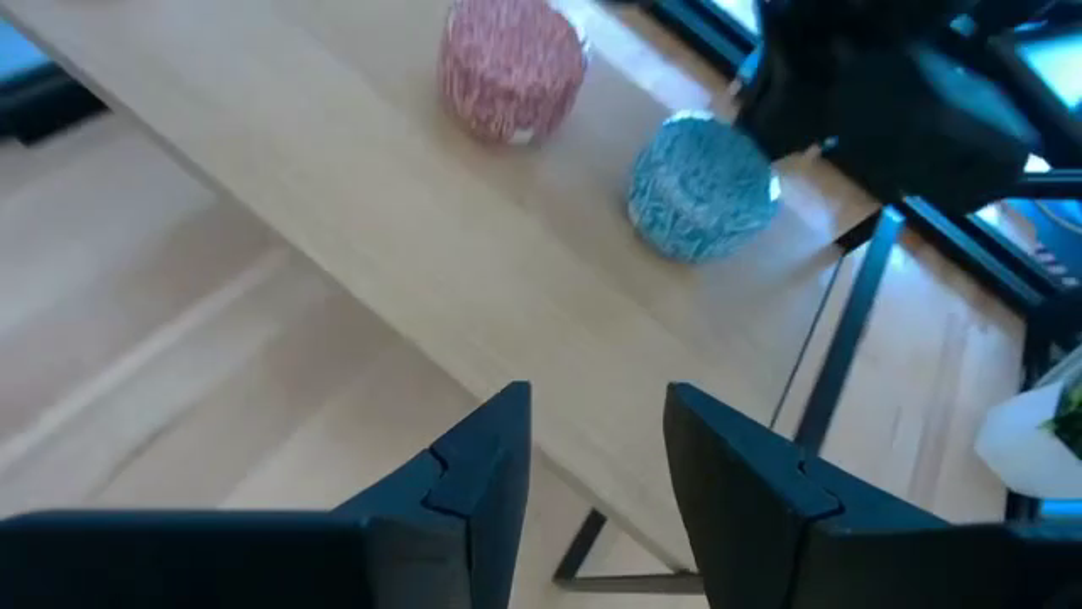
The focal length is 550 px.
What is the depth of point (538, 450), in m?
0.194
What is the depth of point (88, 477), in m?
0.262
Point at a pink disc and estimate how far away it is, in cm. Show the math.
Location: (513, 60)
Opposite edges: (440, 71), (584, 71)
Apparent span = 584 - 440 = 144 px
Actual span ≈ 5.9 cm
Distance = focal length · actual span / apparent span = 550 · 5.9 / 144 = 22.5 cm
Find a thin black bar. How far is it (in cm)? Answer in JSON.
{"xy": [824, 396], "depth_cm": 20.3}
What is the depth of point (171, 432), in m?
0.281
